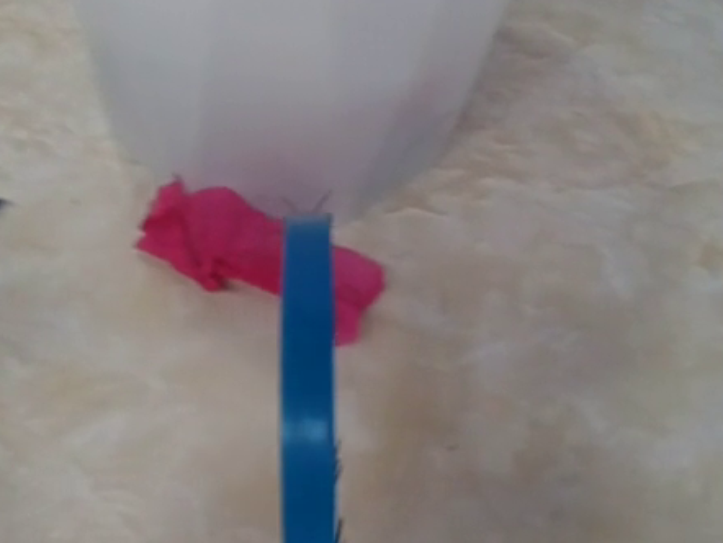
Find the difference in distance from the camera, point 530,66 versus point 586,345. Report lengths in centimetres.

Point 530,66 is 10 centimetres farther back.

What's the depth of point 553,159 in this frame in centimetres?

The camera is 39 centimetres from point 553,159.

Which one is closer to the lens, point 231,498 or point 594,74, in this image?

point 231,498

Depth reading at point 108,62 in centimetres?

Close to 30 centimetres.

